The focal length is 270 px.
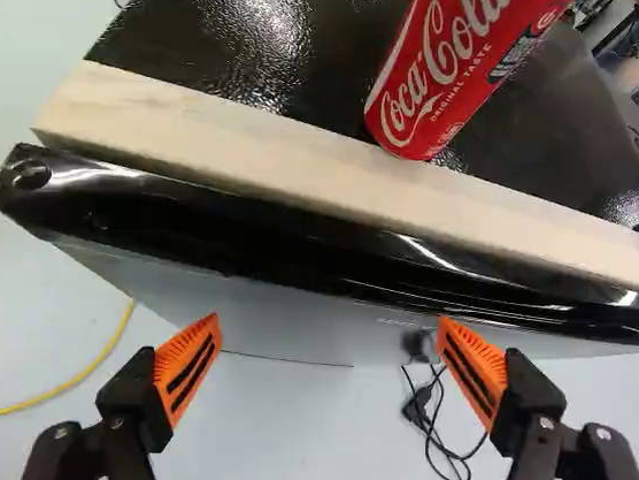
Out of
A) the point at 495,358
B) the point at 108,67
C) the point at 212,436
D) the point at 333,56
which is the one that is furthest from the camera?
the point at 212,436

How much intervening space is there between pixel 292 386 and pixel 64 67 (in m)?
1.455

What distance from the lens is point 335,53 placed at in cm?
21.3

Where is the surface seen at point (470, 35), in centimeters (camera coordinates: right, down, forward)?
(6.1, -8.2, 11.4)

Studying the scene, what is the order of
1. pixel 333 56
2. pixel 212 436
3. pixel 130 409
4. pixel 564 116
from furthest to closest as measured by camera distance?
pixel 212 436, pixel 564 116, pixel 333 56, pixel 130 409

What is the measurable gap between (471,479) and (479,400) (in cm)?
109.0

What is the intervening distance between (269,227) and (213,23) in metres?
0.155

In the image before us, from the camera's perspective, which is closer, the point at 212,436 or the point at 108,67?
the point at 108,67

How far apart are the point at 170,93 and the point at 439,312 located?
0.199m

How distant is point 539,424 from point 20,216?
0.236m

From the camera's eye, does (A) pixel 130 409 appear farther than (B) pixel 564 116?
No

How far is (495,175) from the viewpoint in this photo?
199 millimetres

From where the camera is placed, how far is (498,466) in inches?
33.77

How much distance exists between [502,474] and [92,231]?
1.314 meters

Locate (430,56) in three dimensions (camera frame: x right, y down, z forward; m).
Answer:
(0.051, -0.083, 0.130)

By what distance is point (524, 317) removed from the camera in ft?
0.584

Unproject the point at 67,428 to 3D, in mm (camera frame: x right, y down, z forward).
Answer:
(-96, 72, 99)

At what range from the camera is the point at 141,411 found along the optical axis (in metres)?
0.105

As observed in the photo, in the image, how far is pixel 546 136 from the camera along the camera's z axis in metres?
0.240

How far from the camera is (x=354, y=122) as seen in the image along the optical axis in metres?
0.185

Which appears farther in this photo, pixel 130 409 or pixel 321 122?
pixel 321 122

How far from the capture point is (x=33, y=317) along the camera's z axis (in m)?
0.734

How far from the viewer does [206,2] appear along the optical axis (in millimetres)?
204
